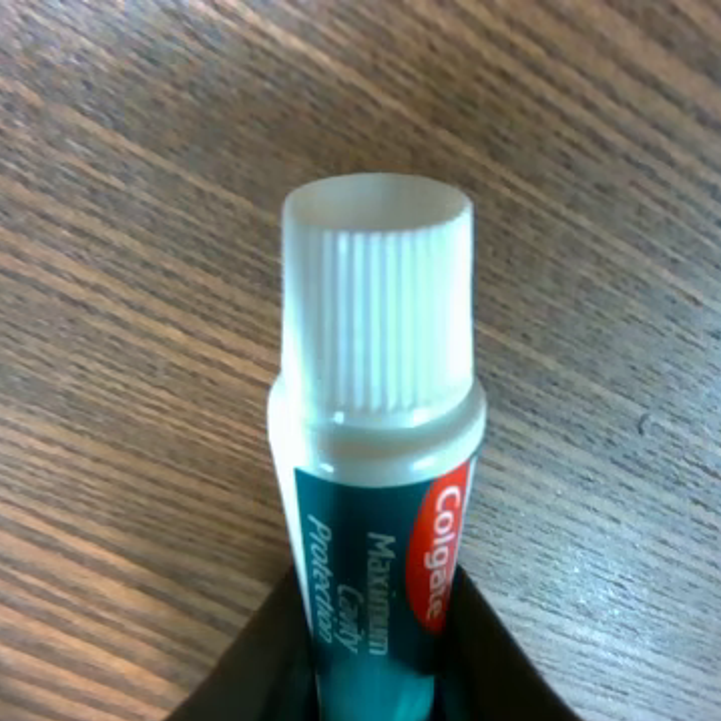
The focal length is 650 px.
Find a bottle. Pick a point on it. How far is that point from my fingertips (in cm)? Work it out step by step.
Where the fingertips would meet: at (376, 594), depth ≈ 9.5 cm
Bottle: at (378, 410), depth ≈ 5.9 cm
Ahead = object depth - fingertip depth = 5.9 - 9.5 = -3.6 cm
Right of the fingertips ≈ 0.1 cm
Down from the fingertips ≈ -2.9 cm
Total distance = sqrt(ahead^2 + right^2 + down^2) = sqrt((-3.6)^2 + 0.1^2 + (-2.9)^2) = 4.6 cm
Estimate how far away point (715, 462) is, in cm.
8.8
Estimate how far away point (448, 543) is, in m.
0.067
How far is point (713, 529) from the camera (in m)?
0.094
